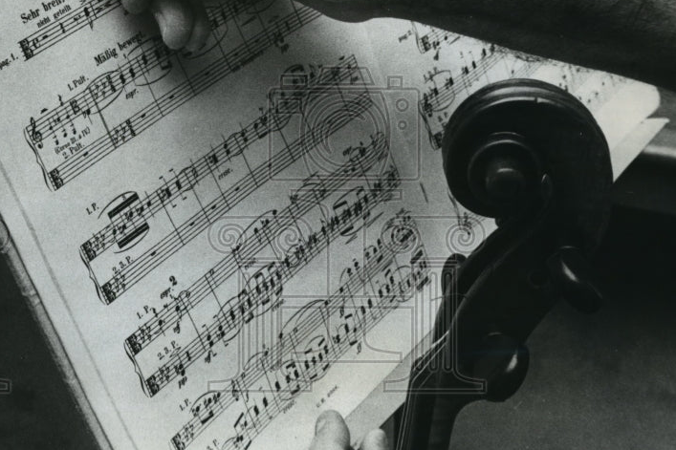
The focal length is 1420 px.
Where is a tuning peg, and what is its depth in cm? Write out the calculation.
Position in the image: (502, 366)
Edges: (499, 401), (503, 334)
Apparent size = sqrt((503 - 499)^2 + (401 - 334)^2) = 67 px
Physical size: about 2.6 cm
Depth = focal length * physical size / apparent size = 1420 * 2.6 / 67 = 55.1 cm
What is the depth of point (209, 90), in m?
0.551
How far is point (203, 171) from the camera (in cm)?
55.1
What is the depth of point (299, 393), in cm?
56.4
